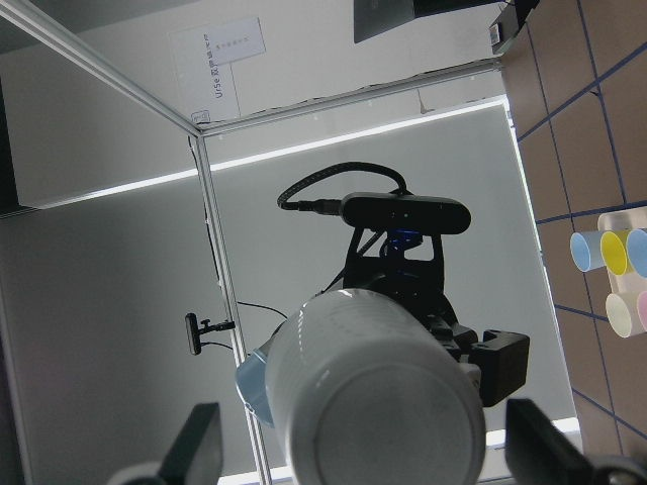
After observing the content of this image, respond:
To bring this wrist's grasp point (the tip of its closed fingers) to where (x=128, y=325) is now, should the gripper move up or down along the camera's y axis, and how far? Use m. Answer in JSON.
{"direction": "down", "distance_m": 0.403}

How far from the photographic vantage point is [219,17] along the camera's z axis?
2636 mm

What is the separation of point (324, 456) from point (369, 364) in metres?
0.034

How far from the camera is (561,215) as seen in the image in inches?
45.36

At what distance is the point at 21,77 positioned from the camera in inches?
106.42

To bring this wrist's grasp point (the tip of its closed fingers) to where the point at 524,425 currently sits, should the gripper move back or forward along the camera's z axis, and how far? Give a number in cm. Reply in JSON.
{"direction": "back", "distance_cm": 2.9}

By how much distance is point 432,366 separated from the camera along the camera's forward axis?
15.9 centimetres

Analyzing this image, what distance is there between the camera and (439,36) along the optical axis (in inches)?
98.28

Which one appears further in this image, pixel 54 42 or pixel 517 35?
pixel 517 35

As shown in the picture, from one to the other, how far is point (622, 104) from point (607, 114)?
52 mm

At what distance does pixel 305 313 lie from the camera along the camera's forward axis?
0.769ft

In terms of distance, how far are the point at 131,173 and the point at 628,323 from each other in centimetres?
247.3

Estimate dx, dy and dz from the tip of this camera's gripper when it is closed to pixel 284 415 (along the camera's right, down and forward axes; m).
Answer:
(-0.026, 0.004, 0.007)

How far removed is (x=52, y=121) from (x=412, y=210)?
115.65 inches

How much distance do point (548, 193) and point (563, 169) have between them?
0.125 metres

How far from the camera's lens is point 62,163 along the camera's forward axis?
2664 millimetres

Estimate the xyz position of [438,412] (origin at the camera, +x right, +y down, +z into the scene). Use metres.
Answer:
(0.038, 0.058, 0.160)

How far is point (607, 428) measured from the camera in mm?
1146

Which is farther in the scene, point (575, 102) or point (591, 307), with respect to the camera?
point (591, 307)

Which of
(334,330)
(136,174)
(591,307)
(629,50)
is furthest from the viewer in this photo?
(136,174)

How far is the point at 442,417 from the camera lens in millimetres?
160

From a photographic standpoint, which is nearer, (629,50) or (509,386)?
(509,386)

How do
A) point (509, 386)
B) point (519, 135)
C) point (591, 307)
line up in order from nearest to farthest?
point (509, 386) < point (591, 307) < point (519, 135)

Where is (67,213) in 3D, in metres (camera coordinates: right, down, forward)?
(-1.463, -0.164, 2.659)

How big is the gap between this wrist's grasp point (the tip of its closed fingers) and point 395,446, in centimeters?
1.6

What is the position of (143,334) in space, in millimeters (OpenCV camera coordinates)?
(-1005, 509, 2588)

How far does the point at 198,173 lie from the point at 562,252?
3.401 feet
